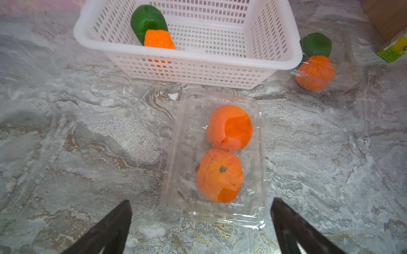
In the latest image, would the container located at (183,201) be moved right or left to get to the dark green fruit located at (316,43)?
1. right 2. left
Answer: 1
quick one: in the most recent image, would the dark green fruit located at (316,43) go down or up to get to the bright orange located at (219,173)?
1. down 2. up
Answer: 1
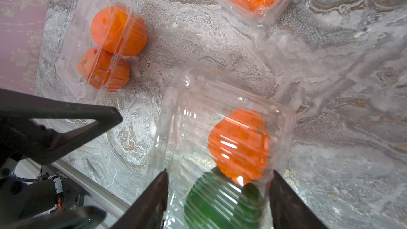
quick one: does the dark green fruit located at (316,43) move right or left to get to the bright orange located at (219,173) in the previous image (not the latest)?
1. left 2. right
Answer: 1
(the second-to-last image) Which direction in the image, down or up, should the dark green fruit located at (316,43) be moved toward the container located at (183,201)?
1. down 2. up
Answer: 1
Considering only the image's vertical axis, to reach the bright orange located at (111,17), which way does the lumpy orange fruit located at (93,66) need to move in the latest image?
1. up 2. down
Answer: 1
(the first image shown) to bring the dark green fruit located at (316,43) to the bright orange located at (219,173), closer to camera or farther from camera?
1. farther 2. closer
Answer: 2
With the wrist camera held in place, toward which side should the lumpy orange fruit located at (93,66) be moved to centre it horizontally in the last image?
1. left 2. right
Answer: 2
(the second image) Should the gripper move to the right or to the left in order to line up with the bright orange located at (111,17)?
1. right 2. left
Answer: 2
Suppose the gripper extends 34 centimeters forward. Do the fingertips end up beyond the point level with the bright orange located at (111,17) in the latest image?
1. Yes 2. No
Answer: 1
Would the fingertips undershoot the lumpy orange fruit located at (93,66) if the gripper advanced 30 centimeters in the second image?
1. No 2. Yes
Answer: 1
